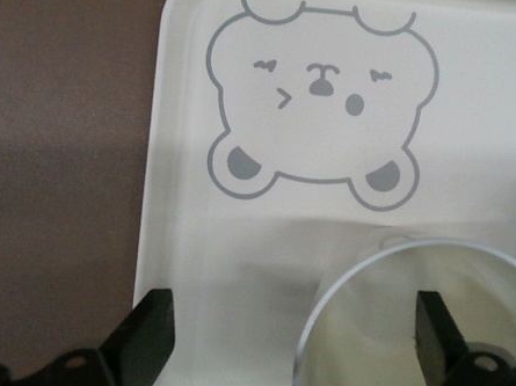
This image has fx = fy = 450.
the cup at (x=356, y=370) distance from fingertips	42 millimeters
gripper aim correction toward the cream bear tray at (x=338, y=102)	right 17 millimeters and up 79 millimeters
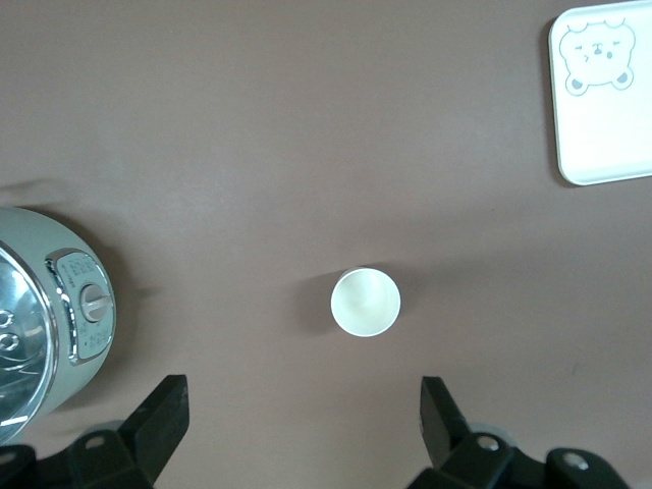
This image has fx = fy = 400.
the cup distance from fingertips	312 millimeters
